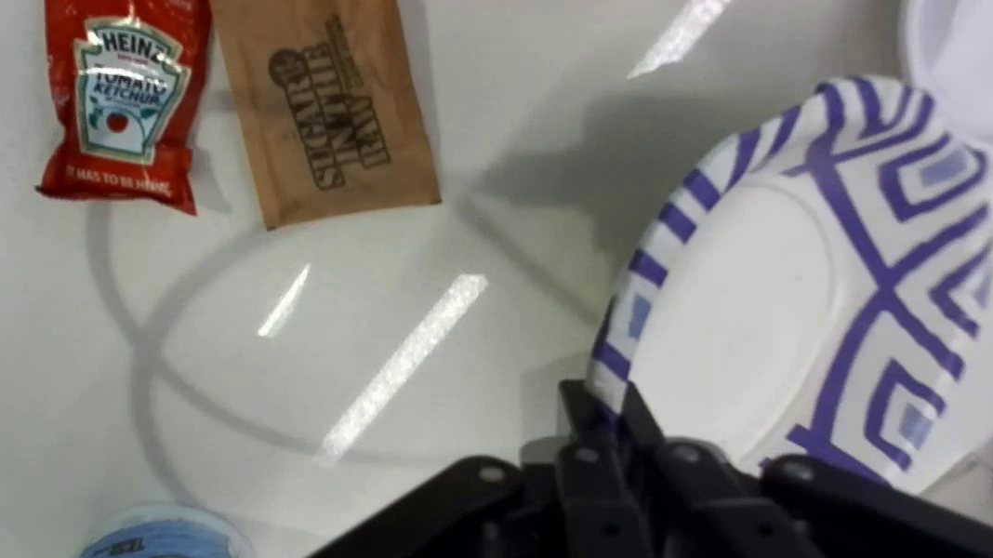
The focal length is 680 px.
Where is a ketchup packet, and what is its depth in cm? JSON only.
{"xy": [125, 45], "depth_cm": 17.0}
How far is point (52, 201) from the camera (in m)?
0.189
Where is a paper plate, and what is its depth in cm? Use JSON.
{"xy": [799, 303], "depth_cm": 22.9}
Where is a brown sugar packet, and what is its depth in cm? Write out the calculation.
Location: (315, 57)
Opposite edges: (240, 120), (411, 81)
Apparent size = √((411 − 240)² + (120 − 81)²) = 175 px
True size ≈ 4.7 cm
Depth = focal length × true size / apparent size = 680 × 4.7 / 175 = 18.3 cm
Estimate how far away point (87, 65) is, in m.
0.171
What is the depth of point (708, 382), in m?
0.238
